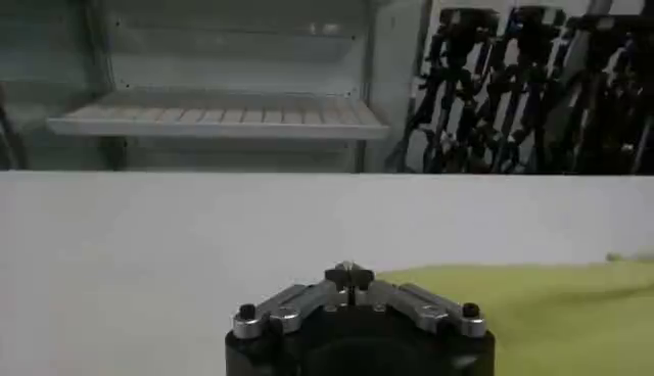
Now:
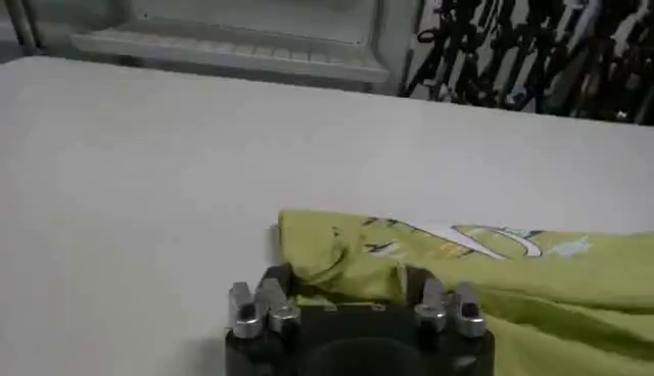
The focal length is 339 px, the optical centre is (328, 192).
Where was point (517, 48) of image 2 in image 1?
[512, 90]
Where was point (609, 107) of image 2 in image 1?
[613, 140]
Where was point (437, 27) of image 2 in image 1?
[428, 73]
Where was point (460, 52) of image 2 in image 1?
[458, 99]
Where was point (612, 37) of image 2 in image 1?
[604, 70]
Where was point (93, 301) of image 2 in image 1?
out of view
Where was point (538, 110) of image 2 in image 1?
[537, 146]
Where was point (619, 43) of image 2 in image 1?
[610, 75]
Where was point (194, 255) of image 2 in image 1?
out of view
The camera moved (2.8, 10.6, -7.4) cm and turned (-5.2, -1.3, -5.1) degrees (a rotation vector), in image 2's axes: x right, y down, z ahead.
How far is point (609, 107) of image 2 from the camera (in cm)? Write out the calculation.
In image 1: (613, 140)
Lens distortion: small
Corrected for the turn = (613, 140) rotated by (5.2, 1.3, 5.1) degrees = (636, 134)
Parallax in x = 636 - 609 = 27 px
Pixels from centre = 636 - 328 = 308 px
Depth = (focal length × move right - pixels from centre × move ahead) / parallax = (339 × 2.8 - 308 × (-7.4)) / 27 = (949.2 - (-2279.2)) / 27 = 3228.4 / 27 = 119.6 cm
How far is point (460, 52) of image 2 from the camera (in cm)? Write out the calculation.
In image 1: (458, 99)
Lens distortion: small
Corrected for the turn = (458, 99) rotated by (5.2, 1.3, 5.1) degrees = (480, 77)
Parallax in y = 77 - 52 = 25 px
Pixels from centre = 77 - 192 = -115 px
Depth = (focal length × move down - pixels from centre × move ahead) / parallax = (339 × 10.6 - (-115) × (-7.4)) / 25 = (3593.4 - 851) / 25 = 2742.4 / 25 = 109.7 cm
